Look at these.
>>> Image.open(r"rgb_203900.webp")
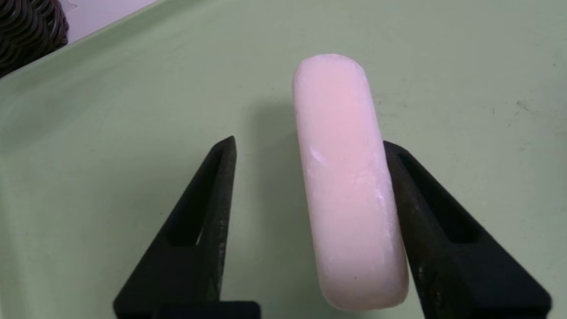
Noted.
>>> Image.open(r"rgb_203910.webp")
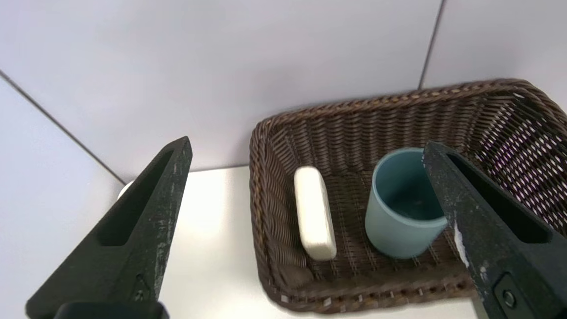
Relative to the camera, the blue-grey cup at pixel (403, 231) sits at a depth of 10.4 in.
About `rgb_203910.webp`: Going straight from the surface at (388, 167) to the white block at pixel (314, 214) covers 3.2 in.
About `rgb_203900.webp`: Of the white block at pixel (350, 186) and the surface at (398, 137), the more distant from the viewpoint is the surface at (398, 137).
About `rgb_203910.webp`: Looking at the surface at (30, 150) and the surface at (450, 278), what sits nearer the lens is the surface at (450, 278).
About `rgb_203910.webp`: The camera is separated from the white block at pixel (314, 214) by 12.0 in.
